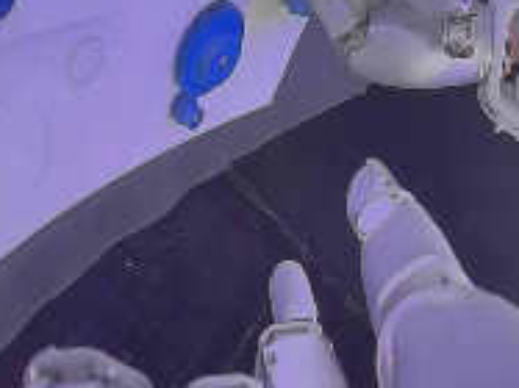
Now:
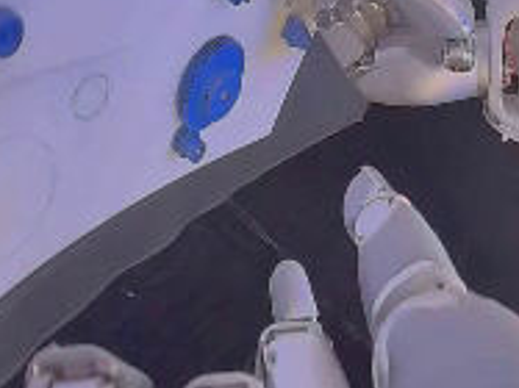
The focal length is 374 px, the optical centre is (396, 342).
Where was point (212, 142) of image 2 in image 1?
[210, 110]
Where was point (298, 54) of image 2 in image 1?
[299, 21]
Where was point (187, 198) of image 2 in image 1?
[185, 166]
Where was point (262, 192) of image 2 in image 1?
[262, 163]
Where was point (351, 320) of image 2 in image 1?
[351, 295]
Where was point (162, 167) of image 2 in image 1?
[159, 133]
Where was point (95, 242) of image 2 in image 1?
[90, 209]
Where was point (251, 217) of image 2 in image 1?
[250, 187]
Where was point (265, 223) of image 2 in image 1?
[264, 193]
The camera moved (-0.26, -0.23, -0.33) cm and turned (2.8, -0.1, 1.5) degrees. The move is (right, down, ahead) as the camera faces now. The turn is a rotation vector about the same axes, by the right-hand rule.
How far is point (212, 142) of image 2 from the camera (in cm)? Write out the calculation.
In image 1: (210, 110)
Lens distortion: too large to triangulate
Depth by eye ≈ 29.6 cm
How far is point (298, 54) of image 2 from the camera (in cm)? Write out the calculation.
In image 1: (299, 21)
Lens distortion: too large to triangulate
Depth by eye ≈ 33.3 cm
